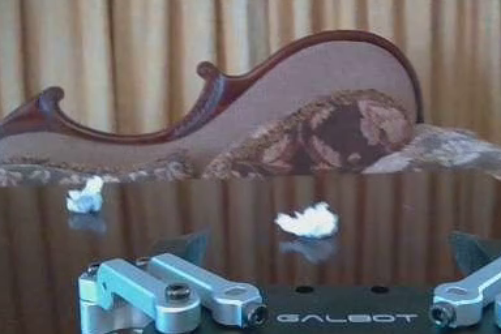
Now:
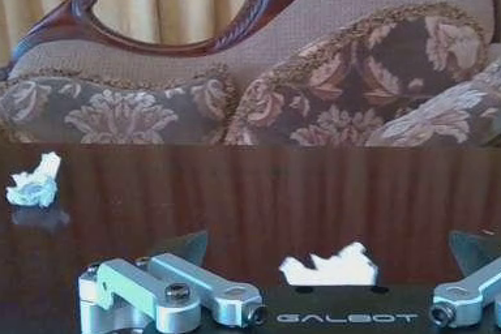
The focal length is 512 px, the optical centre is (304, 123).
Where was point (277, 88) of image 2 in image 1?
[234, 166]
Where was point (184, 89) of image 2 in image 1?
[148, 171]
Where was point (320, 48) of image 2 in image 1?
[270, 130]
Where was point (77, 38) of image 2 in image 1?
[43, 130]
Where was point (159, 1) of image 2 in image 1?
[117, 99]
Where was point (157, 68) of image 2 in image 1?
[120, 155]
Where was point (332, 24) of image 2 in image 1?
[279, 111]
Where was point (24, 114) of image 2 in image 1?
out of view
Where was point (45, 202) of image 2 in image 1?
[95, 208]
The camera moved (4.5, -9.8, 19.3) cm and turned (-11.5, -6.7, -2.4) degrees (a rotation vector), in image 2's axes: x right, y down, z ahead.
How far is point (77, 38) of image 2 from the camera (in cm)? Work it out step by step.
In image 1: (43, 130)
Lens distortion: small
With the camera's turn undone = (43, 130) rotated by (11.5, 6.7, 2.4) degrees = (113, 19)
Shift in x = 113 − 77 = 36 px
Pixels from centre = 113 − 304 = -191 px
Depth = (focal length × move right − pixels from centre × move ahead) ÷ shift = (512 × 4.5 − (-191) × 19.3) ÷ 36 = (2304 − (-3686.3)) ÷ 36 = 5990.3 ÷ 36 = 166.4 cm
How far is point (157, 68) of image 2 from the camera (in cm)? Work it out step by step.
In image 1: (120, 155)
Lens distortion: small
With the camera's turn undone = (120, 155) rotated by (11.5, 6.7, 2.4) degrees = (185, 46)
Shift in x = 185 − 157 = 28 px
Pixels from centre = 185 − 304 = -119 px
Depth = (focal length × move right − pixels from centre × move ahead) ÷ shift = (512 × 4.5 − (-119) × 19.3) ÷ 28 = (2304 − (-2296.7)) ÷ 28 = 4600.7 ÷ 28 = 164.3 cm
